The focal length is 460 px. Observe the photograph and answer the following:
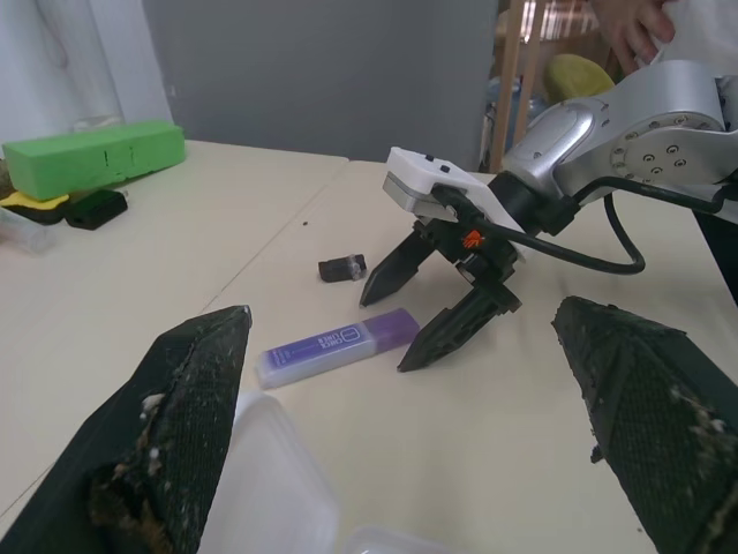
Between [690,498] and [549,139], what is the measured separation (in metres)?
0.26

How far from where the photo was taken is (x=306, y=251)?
16.38 inches

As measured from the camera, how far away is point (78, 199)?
502 mm

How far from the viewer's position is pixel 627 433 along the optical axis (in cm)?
7.5

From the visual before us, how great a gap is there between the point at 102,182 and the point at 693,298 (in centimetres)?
61.5

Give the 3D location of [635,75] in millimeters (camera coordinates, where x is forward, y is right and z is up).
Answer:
(264, 157, 120)

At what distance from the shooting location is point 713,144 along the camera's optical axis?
0.24 meters

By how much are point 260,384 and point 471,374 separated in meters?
0.13

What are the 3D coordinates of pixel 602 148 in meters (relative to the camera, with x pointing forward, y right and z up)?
(0.259, 0.135, 0.076)

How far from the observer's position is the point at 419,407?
0.27 metres

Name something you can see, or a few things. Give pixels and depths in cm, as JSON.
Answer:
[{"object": "purple marker", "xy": [338, 345], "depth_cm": 29.7}, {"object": "small dark cylinder", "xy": [343, 267], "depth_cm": 37.1}]

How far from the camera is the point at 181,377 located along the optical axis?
67mm

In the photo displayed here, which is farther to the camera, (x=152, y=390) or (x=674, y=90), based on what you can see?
(x=674, y=90)

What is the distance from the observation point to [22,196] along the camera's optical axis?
19.27 inches

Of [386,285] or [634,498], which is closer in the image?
[634,498]

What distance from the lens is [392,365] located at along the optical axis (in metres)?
0.30

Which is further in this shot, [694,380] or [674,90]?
[674,90]

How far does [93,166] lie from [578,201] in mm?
519
